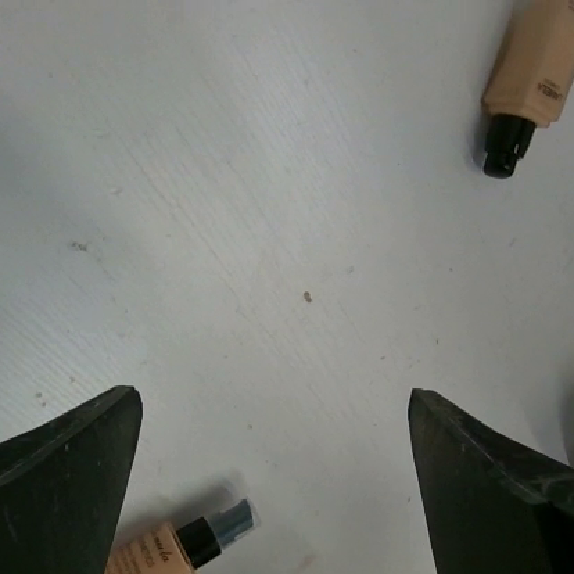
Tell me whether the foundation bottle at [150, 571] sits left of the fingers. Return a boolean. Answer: true
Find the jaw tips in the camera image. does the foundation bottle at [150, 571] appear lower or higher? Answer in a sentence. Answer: In the camera image, the foundation bottle at [150, 571] appears lower than the jaw tips.
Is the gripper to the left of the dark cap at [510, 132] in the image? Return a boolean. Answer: true
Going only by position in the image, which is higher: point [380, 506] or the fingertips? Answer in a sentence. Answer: In the image, the fingertips appear higher than point [380, 506].
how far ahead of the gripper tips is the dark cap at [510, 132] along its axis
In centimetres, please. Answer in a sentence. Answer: In the pointing direction, the distance still to close between the jaws and the dark cap at [510, 132] is 19 cm.
